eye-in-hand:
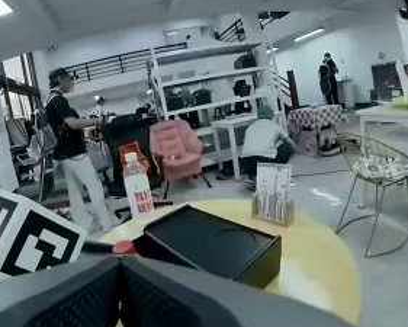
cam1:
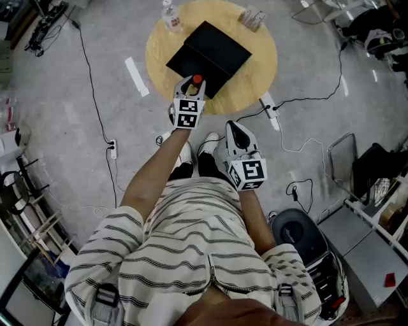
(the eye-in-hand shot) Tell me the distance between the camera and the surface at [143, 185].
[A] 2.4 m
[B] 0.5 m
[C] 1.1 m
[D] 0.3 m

[B]

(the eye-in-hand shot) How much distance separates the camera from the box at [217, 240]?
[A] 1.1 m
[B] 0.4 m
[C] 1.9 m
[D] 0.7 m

[B]

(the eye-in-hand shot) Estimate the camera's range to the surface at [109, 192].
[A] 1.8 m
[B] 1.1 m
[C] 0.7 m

[A]

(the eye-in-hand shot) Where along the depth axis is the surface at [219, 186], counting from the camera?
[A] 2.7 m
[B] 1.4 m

[A]

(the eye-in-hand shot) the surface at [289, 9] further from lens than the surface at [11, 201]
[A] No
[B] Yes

[B]

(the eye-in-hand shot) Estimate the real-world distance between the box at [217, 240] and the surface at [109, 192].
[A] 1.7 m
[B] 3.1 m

[A]

